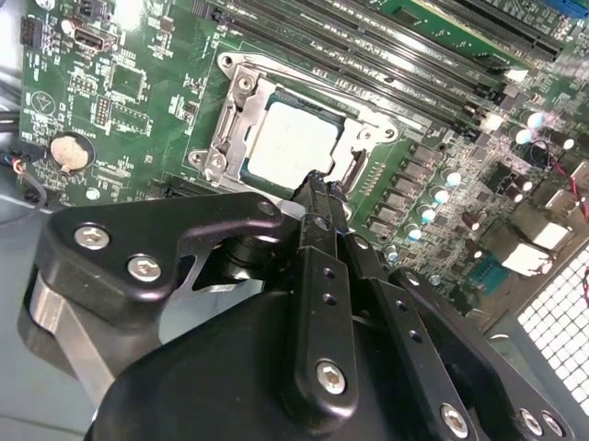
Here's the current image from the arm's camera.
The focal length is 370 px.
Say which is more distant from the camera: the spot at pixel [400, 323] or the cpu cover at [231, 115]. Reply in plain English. It's the cpu cover at [231, 115].
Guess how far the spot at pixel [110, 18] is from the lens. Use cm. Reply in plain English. Approximately 17.4 cm.
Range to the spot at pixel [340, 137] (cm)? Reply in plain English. Roughly 19.6 cm from the viewpoint.
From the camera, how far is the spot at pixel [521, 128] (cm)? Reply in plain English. Maybe 19.3 cm.
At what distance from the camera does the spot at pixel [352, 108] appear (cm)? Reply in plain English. It's roughly 19.4 cm from the lens.
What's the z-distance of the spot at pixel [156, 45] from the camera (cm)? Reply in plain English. Depth: 18.0 cm.
